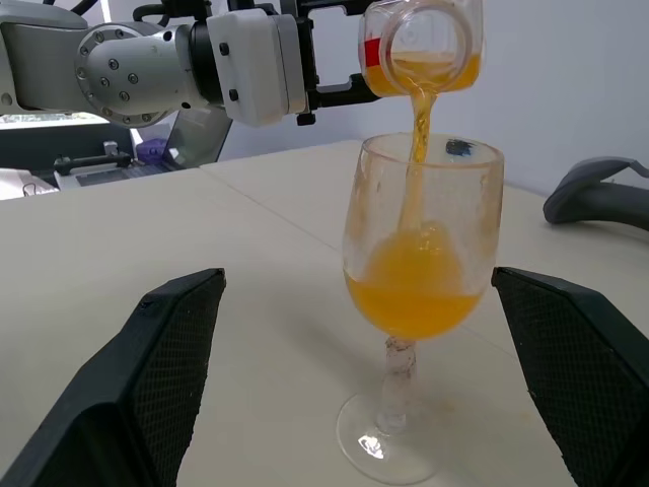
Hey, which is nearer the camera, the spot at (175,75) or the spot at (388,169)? The spot at (388,169)
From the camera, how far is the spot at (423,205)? 0.149 m
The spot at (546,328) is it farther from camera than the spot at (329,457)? No
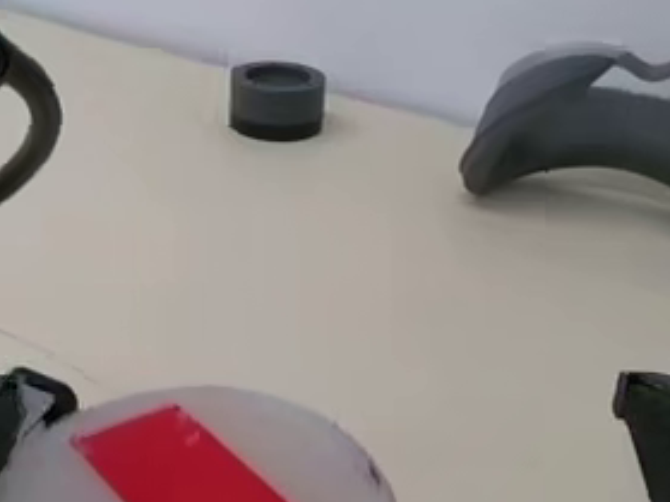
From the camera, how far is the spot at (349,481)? 0.092 m
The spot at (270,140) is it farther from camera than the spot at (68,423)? Yes
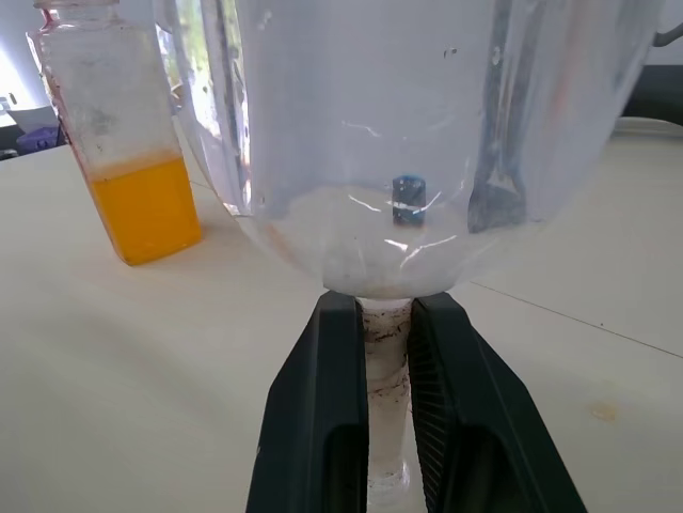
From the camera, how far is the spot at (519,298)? 0.217 m
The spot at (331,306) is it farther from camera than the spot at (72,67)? No
